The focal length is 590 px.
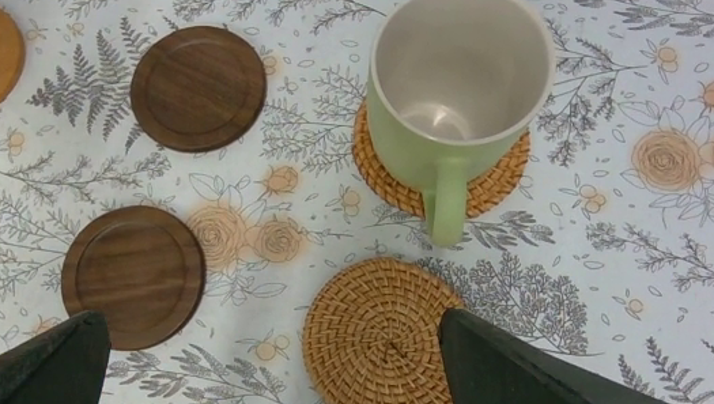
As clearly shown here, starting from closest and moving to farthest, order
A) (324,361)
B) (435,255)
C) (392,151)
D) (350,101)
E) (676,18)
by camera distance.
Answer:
(392,151) < (324,361) < (435,255) < (350,101) < (676,18)

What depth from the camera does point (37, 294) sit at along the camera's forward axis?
0.341m

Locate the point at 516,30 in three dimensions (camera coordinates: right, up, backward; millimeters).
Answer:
(73, 79, -294)

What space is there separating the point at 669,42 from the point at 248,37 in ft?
0.889

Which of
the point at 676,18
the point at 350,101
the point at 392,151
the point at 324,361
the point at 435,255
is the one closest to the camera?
the point at 392,151

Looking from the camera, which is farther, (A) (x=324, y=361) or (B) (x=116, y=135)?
(B) (x=116, y=135)

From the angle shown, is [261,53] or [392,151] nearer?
[392,151]

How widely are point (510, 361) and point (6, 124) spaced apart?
38.5 centimetres

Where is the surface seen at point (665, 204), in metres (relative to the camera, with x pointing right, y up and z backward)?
(0.181, -0.003, -0.377)

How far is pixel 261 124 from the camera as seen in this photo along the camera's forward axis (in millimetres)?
382

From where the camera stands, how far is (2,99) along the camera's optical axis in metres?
0.379

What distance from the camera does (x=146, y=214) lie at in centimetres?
35.4

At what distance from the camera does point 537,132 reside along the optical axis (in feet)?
1.273

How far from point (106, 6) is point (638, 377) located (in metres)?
0.413

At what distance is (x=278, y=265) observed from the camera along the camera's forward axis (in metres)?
0.354

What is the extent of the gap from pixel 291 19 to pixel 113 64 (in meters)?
0.125

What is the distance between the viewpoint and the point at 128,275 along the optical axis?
0.342 m

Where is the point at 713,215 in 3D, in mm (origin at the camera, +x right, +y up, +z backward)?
(207, -9, -376)

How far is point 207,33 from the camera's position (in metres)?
0.394

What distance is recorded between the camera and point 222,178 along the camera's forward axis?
0.370m

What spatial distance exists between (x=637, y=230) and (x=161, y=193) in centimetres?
29.0

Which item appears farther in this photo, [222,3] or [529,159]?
[222,3]

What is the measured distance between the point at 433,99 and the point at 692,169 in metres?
0.162
